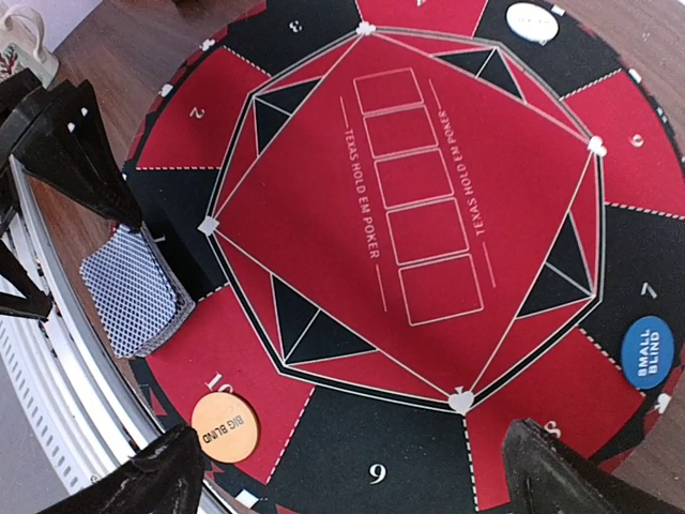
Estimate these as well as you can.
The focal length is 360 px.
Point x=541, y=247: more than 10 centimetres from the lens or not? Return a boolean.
True
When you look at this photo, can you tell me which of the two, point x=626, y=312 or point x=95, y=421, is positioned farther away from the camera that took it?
point x=95, y=421
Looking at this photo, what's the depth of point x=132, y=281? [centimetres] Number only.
21.7
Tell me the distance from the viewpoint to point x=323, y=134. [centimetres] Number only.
24.8
